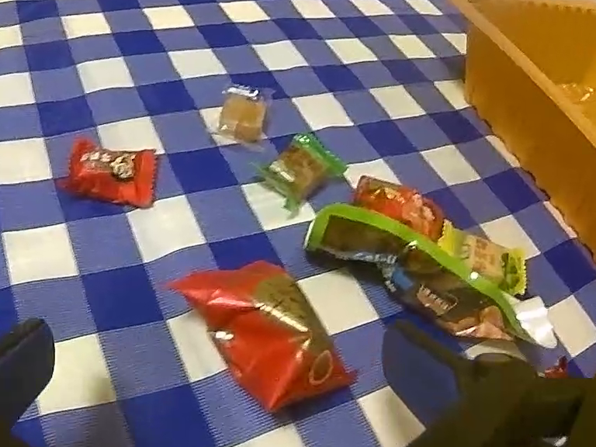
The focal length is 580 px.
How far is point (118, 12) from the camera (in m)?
0.369
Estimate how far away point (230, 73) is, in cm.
33.5
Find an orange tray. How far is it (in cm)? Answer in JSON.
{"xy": [581, 78], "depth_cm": 40.5}
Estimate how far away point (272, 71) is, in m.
0.343
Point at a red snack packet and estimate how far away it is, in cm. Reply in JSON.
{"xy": [266, 330], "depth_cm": 18.7}
